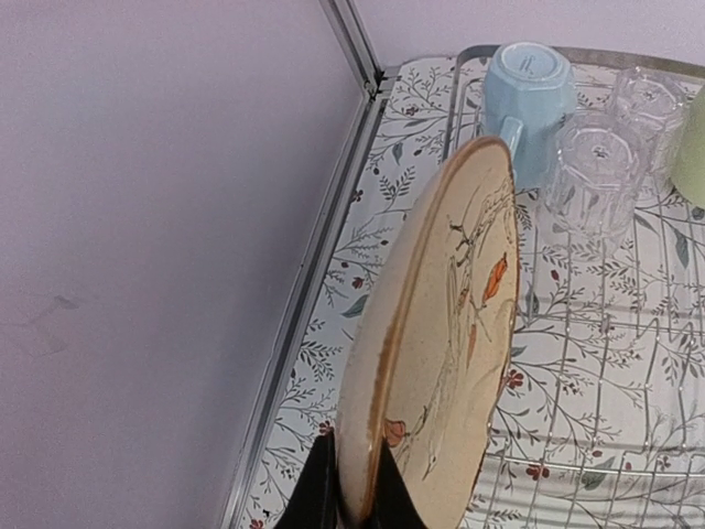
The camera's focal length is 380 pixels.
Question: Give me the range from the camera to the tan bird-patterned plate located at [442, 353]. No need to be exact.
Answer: 141 millimetres

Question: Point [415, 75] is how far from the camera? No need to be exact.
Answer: 452 millimetres

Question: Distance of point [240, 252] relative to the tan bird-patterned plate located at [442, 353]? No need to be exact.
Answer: 250 millimetres

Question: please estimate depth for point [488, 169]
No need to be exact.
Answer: 141 millimetres

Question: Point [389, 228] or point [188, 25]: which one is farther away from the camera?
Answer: point [389, 228]

